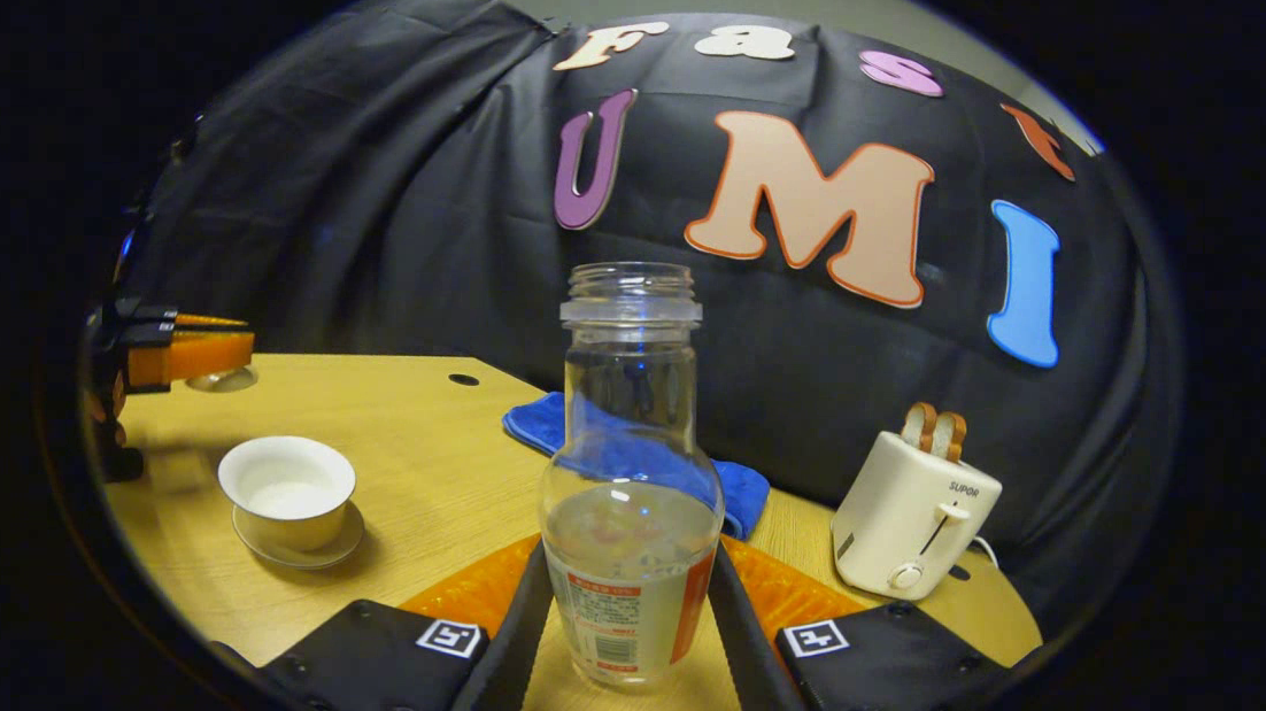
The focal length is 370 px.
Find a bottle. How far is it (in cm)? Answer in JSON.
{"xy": [632, 489], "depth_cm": 9.3}
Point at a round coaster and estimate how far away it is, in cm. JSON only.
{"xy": [346, 543], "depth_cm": 14.9}
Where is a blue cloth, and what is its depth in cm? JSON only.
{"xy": [535, 420], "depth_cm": 48.0}
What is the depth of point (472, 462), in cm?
36.0
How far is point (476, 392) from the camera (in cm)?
61.0
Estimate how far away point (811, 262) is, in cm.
45.6
